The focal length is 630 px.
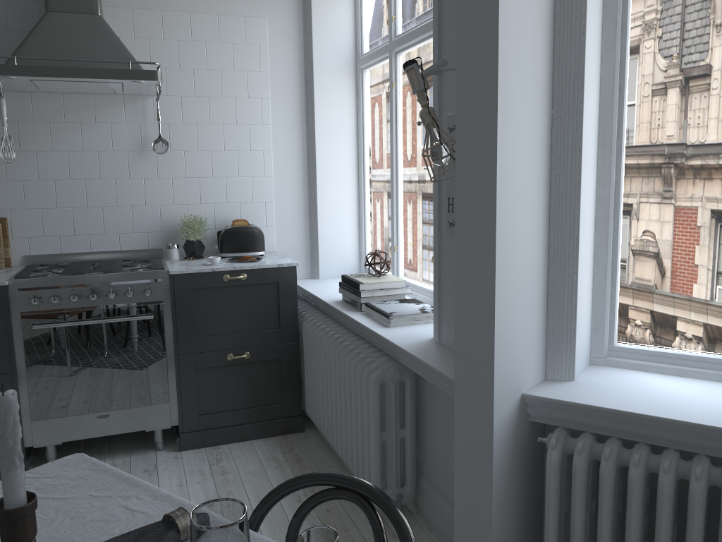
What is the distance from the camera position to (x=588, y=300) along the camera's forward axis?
215 cm

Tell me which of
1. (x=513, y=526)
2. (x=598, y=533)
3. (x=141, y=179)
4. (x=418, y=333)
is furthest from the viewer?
(x=141, y=179)

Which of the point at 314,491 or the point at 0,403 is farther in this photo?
the point at 314,491

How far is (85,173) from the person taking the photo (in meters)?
3.75

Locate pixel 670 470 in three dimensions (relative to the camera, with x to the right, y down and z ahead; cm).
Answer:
(85, 55, 172)

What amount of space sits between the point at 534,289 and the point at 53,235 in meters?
2.98

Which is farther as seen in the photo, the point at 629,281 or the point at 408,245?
the point at 408,245

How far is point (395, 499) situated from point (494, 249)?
1472 mm

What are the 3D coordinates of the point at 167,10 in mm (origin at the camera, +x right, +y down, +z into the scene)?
(-1173, -1579, 3790)

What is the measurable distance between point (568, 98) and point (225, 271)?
2168mm

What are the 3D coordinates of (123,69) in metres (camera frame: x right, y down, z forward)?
(-1.23, -1.04, 3.23)

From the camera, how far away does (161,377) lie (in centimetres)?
346

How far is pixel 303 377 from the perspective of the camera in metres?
3.79

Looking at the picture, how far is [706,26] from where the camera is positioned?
6.40 ft

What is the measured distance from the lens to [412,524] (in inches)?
108

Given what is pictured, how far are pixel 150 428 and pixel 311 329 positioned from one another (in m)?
1.04

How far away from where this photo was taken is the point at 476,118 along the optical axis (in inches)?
68.1

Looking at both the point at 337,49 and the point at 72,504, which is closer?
the point at 72,504

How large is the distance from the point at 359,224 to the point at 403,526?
3243 mm

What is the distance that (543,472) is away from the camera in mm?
2146

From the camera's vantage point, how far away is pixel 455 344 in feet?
6.12

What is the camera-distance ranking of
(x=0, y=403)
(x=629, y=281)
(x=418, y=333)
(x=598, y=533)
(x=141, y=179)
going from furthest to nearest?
(x=141, y=179)
(x=418, y=333)
(x=629, y=281)
(x=598, y=533)
(x=0, y=403)

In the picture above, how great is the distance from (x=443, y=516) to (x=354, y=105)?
2.68 m
